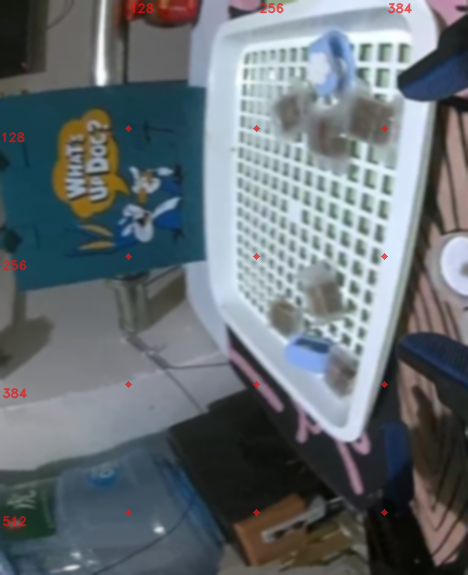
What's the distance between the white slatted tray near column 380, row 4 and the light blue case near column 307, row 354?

0.245 meters

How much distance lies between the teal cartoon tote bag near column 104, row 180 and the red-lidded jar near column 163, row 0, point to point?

0.252 meters

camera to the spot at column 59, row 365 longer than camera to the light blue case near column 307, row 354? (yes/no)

yes

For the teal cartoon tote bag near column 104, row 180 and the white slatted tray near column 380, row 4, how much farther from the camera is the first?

0.320 meters

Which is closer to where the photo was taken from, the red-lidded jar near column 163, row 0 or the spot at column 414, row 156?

the spot at column 414, row 156

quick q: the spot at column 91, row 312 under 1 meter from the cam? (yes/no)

yes

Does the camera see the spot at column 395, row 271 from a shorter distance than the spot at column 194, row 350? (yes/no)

yes

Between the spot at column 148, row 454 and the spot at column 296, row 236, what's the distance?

0.466 meters

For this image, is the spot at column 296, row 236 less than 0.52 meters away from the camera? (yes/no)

yes

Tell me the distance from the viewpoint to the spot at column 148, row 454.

0.555 meters

